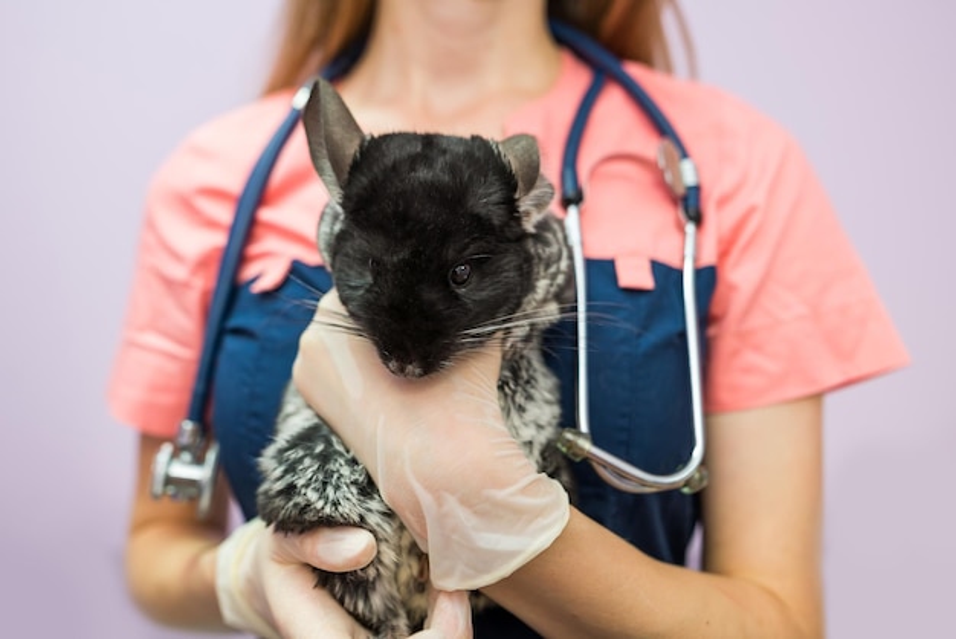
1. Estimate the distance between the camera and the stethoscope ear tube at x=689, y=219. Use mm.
875 mm
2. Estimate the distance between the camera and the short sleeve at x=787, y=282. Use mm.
902 mm
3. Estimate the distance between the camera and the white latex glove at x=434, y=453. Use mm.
776 mm
